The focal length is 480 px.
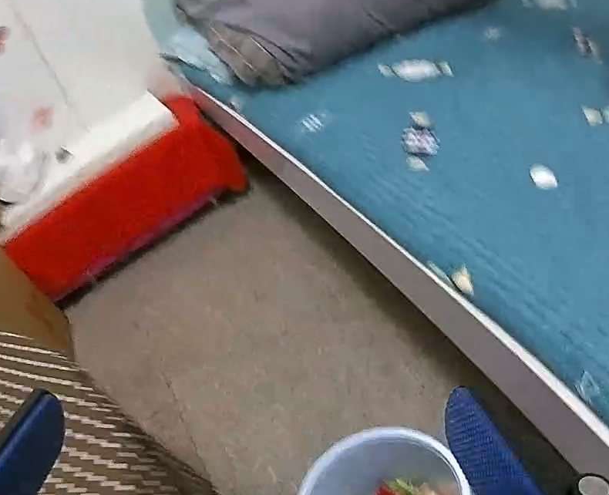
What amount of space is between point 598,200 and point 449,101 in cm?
40.1

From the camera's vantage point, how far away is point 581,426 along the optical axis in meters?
0.46

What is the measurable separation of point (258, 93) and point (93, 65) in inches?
27.88

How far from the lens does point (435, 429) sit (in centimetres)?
90.1

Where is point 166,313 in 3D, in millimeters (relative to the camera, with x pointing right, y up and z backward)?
(-407, -196, -1362)

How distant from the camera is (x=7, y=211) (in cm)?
131.8

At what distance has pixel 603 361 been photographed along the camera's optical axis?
45.6cm

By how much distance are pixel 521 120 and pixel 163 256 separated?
3.893 feet

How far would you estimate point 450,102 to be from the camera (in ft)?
2.98

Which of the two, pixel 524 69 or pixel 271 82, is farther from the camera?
pixel 271 82

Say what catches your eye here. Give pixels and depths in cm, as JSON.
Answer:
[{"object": "bed", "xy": [598, 212], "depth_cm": 60.2}]

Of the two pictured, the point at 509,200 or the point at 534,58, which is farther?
the point at 534,58

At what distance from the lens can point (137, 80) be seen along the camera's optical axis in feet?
5.17

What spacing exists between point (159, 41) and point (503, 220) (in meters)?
1.37

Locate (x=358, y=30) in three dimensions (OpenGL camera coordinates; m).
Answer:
(0.147, 0.549, -1.115)

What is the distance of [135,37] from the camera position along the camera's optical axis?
1.49 m

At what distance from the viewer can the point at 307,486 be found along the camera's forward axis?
0.64 m

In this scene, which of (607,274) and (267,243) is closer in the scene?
(607,274)
